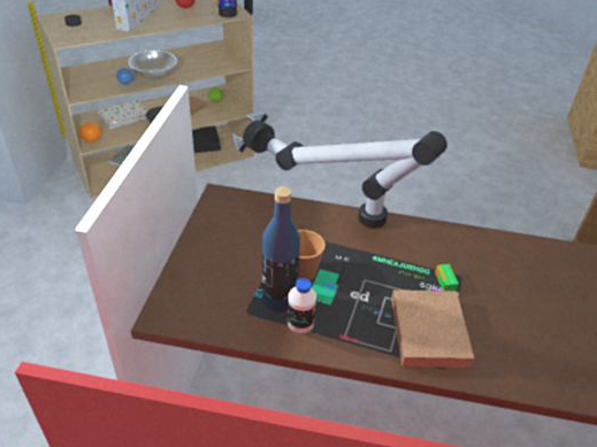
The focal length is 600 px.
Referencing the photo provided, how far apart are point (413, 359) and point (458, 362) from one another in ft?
0.306

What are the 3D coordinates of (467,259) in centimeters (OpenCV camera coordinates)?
(41.1, 8.7, 145.2)

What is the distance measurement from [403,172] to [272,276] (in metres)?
0.398

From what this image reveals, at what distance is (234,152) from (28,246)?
102.4cm

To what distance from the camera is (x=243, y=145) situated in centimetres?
164.6

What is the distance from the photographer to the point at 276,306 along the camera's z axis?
1288mm

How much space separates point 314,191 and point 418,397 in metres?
1.116

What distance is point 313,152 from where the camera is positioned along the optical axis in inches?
58.66

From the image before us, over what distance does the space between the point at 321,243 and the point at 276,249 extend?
0.199 metres

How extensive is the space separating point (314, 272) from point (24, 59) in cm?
170.5

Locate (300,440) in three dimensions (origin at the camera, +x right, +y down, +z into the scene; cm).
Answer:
(0.3, 30.2, 82.9)

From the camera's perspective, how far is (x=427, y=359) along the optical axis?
3.897ft

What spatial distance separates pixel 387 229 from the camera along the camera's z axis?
1.523 meters

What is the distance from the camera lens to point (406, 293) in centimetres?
131.3

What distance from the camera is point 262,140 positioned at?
63.00 inches

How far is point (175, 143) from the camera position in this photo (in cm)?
144.3

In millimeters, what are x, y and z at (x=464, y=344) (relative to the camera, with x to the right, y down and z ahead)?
(338, 246, 1213)

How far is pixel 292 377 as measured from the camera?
1975 millimetres
